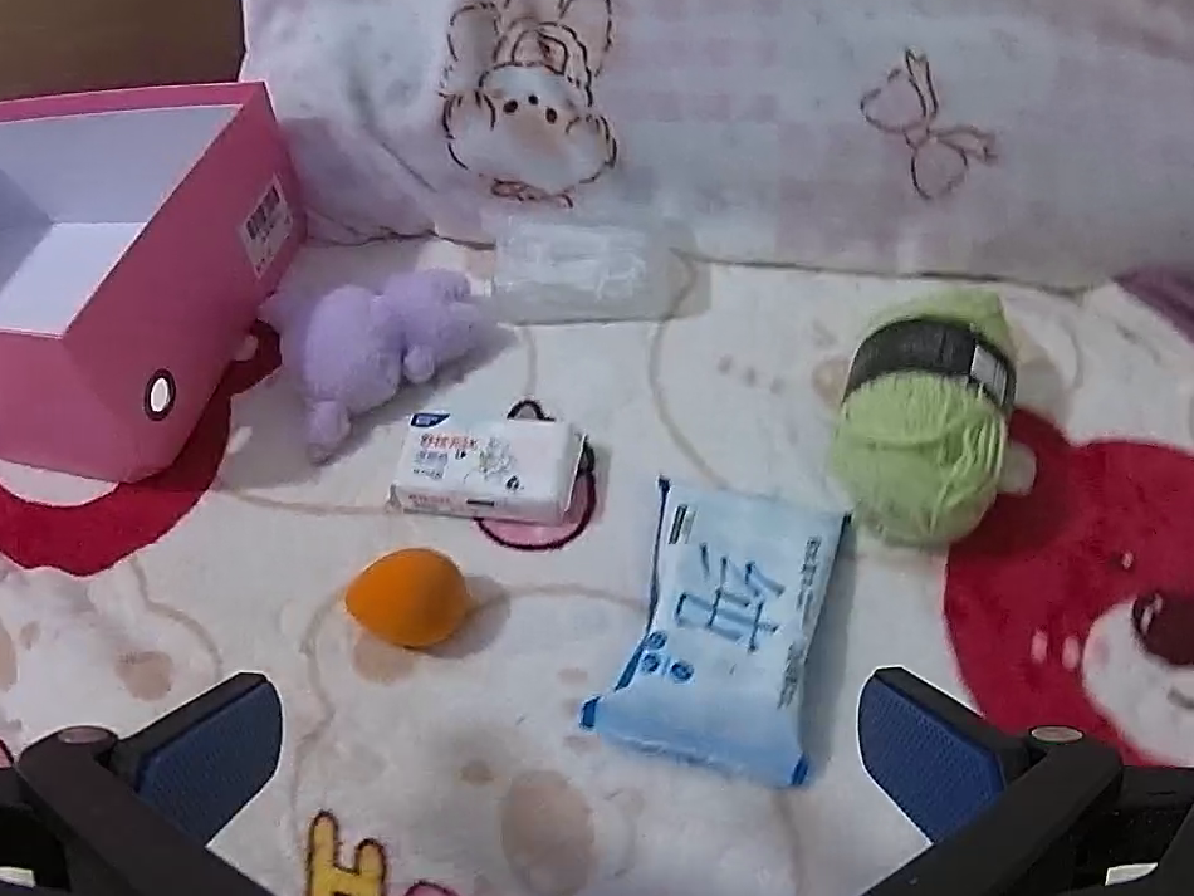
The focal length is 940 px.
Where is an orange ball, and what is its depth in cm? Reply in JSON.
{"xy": [410, 600], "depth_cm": 37.4}
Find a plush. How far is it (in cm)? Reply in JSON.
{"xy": [361, 339], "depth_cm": 46.1}
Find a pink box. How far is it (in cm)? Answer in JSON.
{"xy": [74, 259], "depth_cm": 55.4}
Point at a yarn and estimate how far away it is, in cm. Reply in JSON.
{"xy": [920, 446], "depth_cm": 33.8}
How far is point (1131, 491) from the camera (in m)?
0.38
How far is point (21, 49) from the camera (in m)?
0.64
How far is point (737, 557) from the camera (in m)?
0.37
